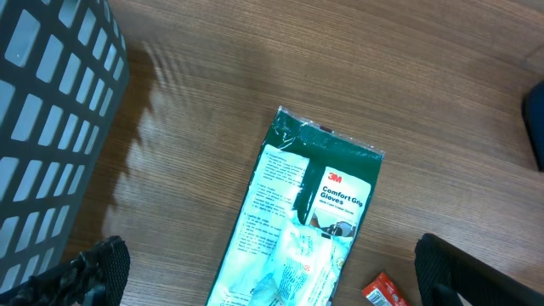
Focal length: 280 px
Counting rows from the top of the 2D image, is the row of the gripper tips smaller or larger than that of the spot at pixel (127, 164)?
larger
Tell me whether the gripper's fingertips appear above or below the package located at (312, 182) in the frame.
below
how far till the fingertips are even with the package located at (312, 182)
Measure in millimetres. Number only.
185
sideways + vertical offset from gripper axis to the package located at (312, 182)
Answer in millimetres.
right 43, down 88
